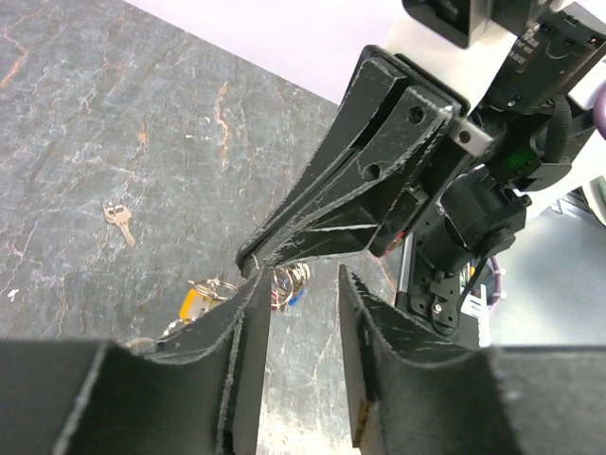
<question>What's the depth of pixel (364, 75) in this frame? No need to be exact.</question>
<answer>about 7 inches</answer>
<question>distance camera pixel (381, 159)
No need to be exact.</question>
<answer>about 7 inches</answer>
<question>How far away from the viewer does pixel (543, 65) sit? No need to be exact.</question>
<answer>about 8 inches</answer>
<question>Pixel (573, 153) to pixel (381, 159), how far? No need to be exact.</question>
<answer>about 8 inches</answer>
